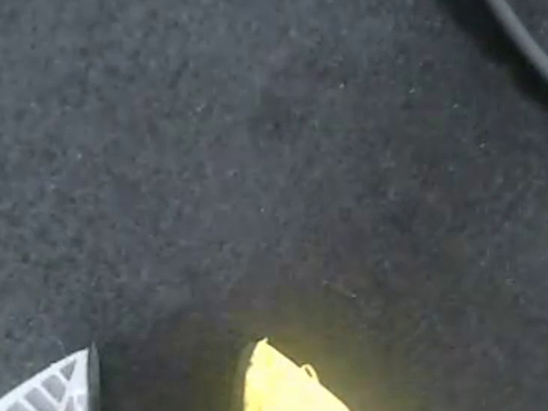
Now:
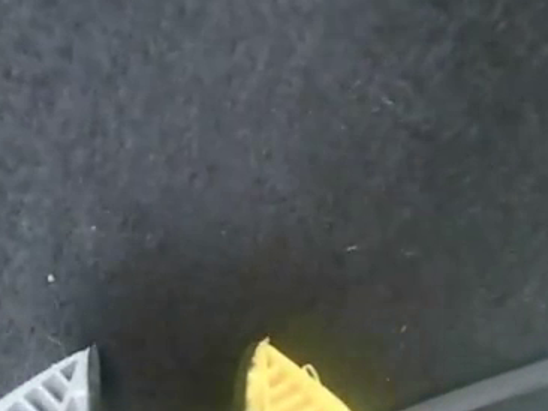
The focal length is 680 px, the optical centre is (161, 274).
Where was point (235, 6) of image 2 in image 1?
[222, 218]
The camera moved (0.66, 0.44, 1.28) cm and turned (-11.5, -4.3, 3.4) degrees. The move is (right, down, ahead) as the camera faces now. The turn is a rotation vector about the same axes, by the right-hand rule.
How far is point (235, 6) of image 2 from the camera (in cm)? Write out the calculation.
Match in image 1: (222, 218)
Lens distortion: small
Without the rotation = (222, 218) rotated by (11.5, 4.3, -3.4) degrees = (270, 70)
Shift in y = 70 − 6 = 64 px
Pixels from centre = 70 − 274 = -204 px
Depth = (focal length × move down − pixels from centre × move ahead) / shift = (680 × 0.44 − (-204) × 1.28) / 64 = (299.2 − (-261.12)) / 64 = 560.32 / 64 = 8.8 cm
